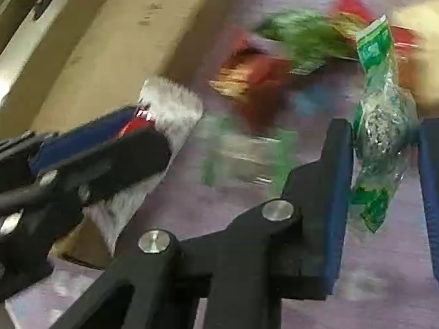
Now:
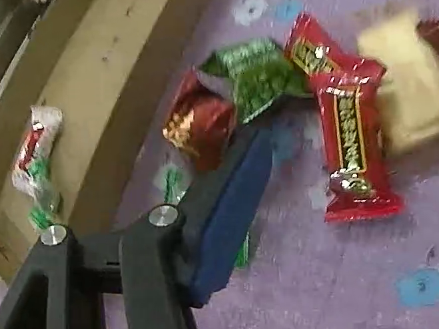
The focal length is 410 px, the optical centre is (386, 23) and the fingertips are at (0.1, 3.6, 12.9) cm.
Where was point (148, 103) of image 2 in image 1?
[191, 61]
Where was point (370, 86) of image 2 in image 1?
[407, 52]
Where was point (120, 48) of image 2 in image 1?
[161, 13]
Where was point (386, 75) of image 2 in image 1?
[418, 45]
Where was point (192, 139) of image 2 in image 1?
[247, 90]
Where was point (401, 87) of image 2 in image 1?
[430, 55]
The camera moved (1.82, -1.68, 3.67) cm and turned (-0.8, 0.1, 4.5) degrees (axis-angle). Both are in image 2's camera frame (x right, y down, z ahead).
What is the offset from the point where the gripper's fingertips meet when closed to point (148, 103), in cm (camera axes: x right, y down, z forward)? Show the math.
Same point in image 1: (191, 61)
Lens distortion: too large to triangulate
Estimated depth ≈ 22.6 cm
Right of the camera ≈ -15.2 cm
Down from the camera ≈ 5.1 cm
Offset = (right, down, depth) − fingertips = (-15.2, 5.1, 22.6) − (0.1, 3.6, 12.9) = (-15.3, 1.5, 9.7) cm
Would closing now pinch that exact spot? no
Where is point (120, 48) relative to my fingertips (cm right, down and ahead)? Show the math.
Same point in image 1: (161, 13)
Lens distortion: too large to triangulate
Estimated depth ≈ 28.2 cm
Right of the camera ≈ -21.6 cm
Down from the camera ≈ 2.0 cm
Offset = (right, down, depth) − fingertips = (-21.6, 2.0, 28.2) − (0.1, 3.6, 12.9) = (-21.7, -1.6, 15.3) cm
Would closing now pinch that exact spot? no
